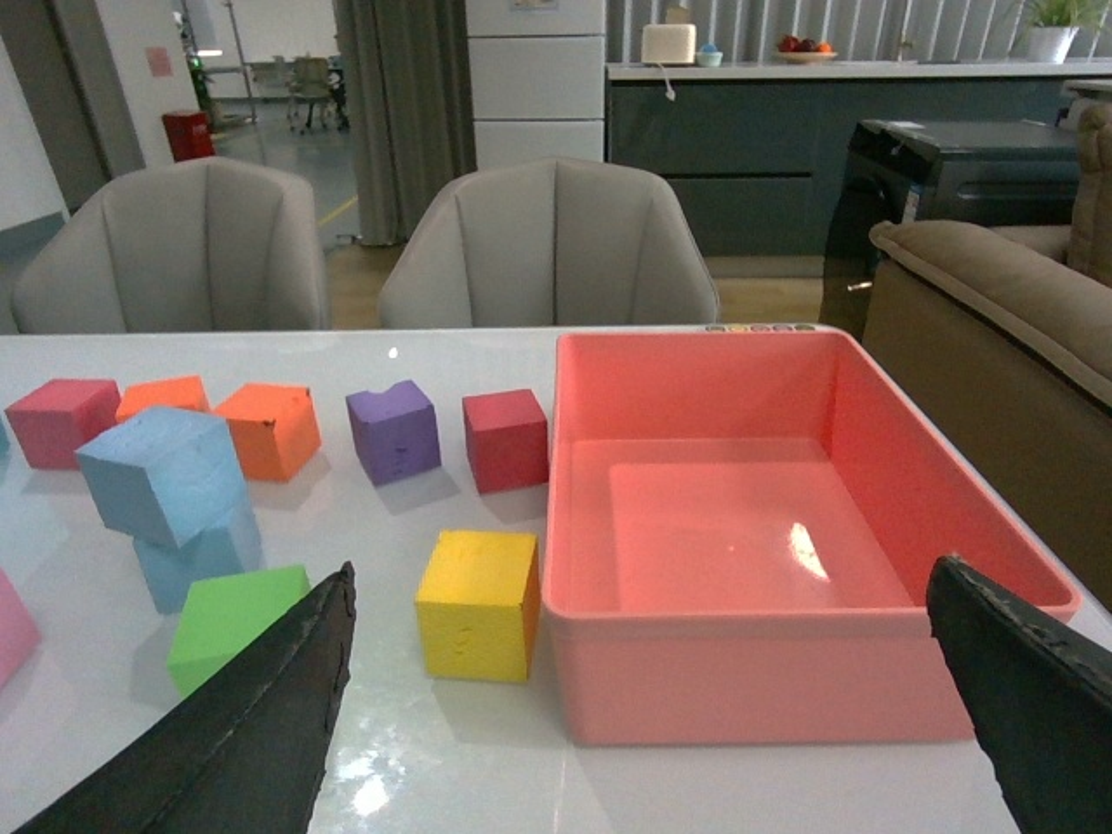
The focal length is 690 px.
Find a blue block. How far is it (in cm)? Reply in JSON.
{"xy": [164, 476], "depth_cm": 40.3}
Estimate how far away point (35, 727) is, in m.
0.388
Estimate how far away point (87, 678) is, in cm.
41.7
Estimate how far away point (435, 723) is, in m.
0.386
